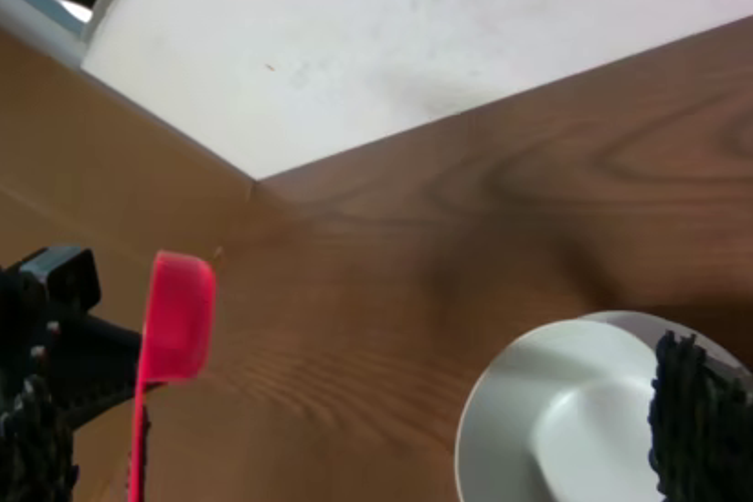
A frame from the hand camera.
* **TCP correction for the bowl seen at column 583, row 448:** right 4.9 inches; down 6.6 inches
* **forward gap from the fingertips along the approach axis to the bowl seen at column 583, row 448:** 6.1 inches
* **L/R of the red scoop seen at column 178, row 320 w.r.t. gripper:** left
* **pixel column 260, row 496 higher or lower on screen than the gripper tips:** lower
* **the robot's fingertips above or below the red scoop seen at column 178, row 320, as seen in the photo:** below
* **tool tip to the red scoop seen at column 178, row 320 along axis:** 6.2 inches
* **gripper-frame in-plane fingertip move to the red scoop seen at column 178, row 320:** left 3.0 inches; down 3.6 inches
